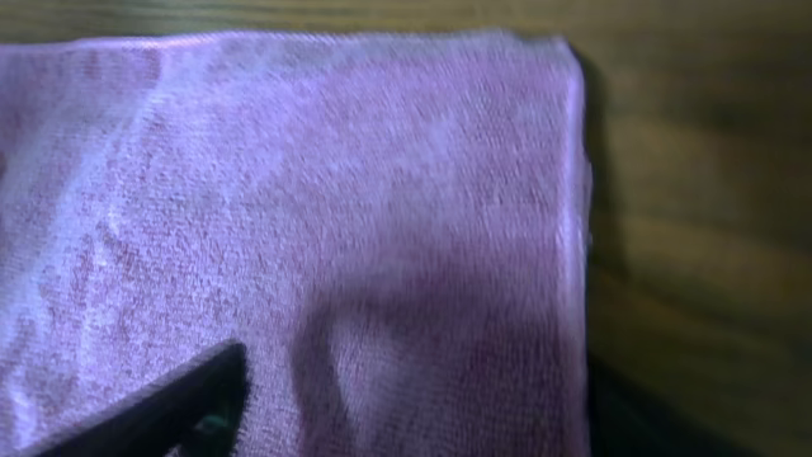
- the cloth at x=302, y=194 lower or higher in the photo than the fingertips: higher
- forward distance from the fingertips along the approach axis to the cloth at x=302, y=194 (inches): 1.9
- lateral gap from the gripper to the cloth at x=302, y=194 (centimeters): 3.1 left
